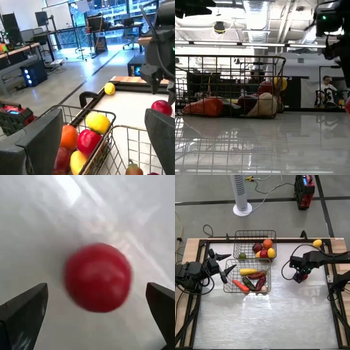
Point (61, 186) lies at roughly 16.2 cm from the camera.
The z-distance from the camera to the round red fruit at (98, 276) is 14.0 cm.
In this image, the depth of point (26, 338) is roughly 7.4 cm.
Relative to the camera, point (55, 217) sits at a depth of 16.9 cm.
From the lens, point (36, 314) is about 8.5 cm away.
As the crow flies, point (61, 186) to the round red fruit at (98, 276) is 10.2 cm.
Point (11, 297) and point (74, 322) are 8.6 cm apart.
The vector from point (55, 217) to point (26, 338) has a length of 12.8 cm.
